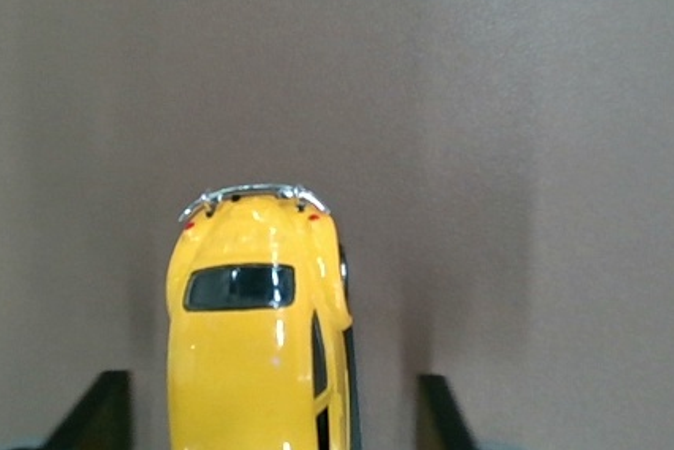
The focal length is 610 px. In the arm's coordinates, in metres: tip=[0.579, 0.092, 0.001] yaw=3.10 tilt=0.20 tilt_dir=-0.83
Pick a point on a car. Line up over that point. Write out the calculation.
Car: pixel (260, 381)
Spot straight below the gripper: (278, 398)
Gap right in the image ≈ 0.004 m
Gap up in the image ≈ 0.017 m
Image right, in the arm's axes = (cos(yaw), sin(yaw)) = (cos(3.10), sin(3.10)) = (-0.999, 0.042)
Image up, in the arm's axes = (-sin(yaw), cos(yaw)) = (-0.042, -0.999)
Move = gap right × image right + gap up × image up = 0.004 × (-0.999, 0.042) + 0.017 × (-0.042, -0.999) = (-0.005, -0.017) m
Goal = tip + move = (0.579, 0.092) + (-0.005, -0.017) = (0.574, 0.075) m
Length of the move = √((-0.005)² + (-0.017)²) = 0.018 m
Lined up before the move (within 0.02 m)? 0.018 < 0.02, so yes
